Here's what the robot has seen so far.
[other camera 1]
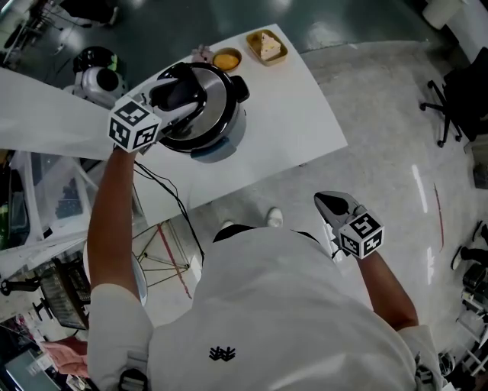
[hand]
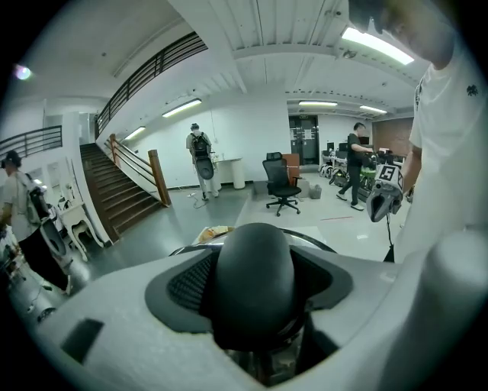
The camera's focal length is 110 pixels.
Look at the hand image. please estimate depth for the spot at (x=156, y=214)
Along the camera's viewing axis, the spot at (x=156, y=214) is 1.98 m out.

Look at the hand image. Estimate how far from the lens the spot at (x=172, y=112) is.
The camera sees the spot at (x=172, y=112) at a depth of 2.24 m.

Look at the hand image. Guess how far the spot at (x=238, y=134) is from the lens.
From the lens, the spot at (x=238, y=134) is about 2.80 m away.

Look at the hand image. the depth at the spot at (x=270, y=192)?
The spot at (x=270, y=192) has a depth from the camera of 2.07 m.

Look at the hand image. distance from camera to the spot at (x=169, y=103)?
The picture puts the spot at (x=169, y=103) at a depth of 2.27 m.

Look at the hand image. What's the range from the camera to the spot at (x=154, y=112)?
The estimated depth of the spot at (x=154, y=112) from the camera is 2.44 m.

